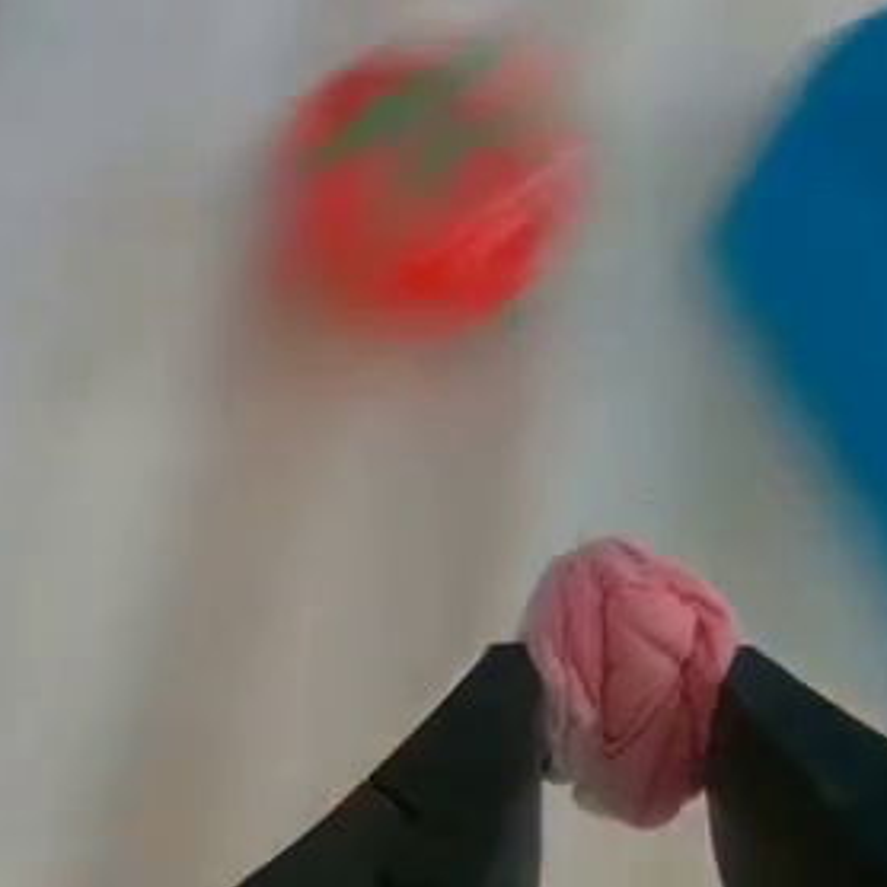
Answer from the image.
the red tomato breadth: 2.2 in.
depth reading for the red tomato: 7.4 in.
